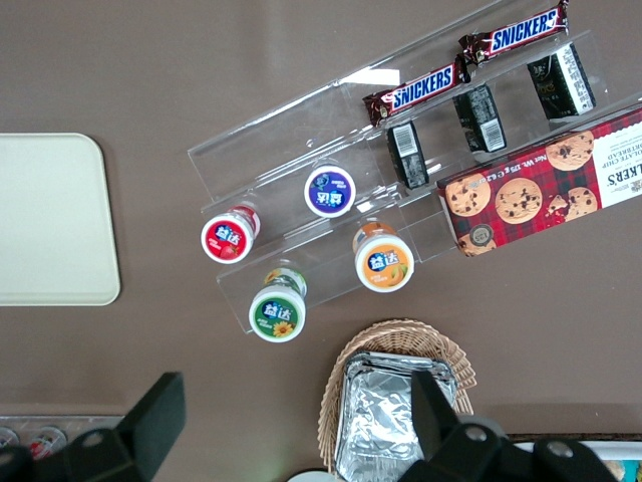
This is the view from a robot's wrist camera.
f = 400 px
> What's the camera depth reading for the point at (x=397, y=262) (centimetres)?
Approximately 37.4 cm
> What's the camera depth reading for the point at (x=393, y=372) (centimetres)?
Approximately 55.3 cm
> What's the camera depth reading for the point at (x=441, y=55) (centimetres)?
Approximately 52.9 cm
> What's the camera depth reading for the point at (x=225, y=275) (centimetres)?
Approximately 50.5 cm
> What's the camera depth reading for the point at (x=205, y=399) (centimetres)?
Approximately 64.2 cm
